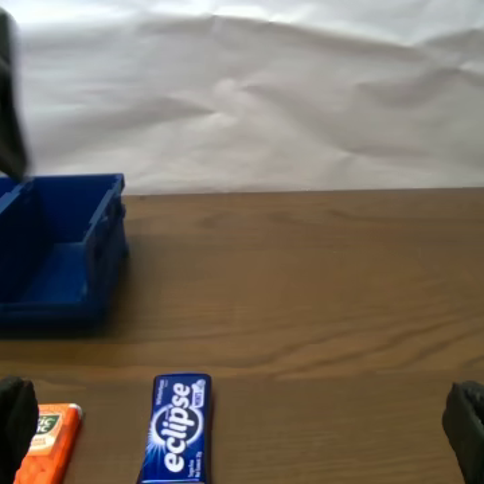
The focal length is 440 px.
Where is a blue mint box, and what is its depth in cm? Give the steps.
Position in the image: (176, 461)
Opposite edges: (150, 427), (210, 429)
Span in pixels = √((210 - 150)² + (429 - 427)²) = 60 px
Actual span ≈ 3.6 cm
Depth = focal length × actual span / span in pixels = 440 × 3.6 / 60 = 26.4 cm
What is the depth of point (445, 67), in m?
0.55
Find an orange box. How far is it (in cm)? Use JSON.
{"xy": [61, 416], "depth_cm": 27.6}
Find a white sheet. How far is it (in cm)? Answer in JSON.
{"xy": [203, 94], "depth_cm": 53.8}
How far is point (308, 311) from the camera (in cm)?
39.6
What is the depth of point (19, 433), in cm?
9.0
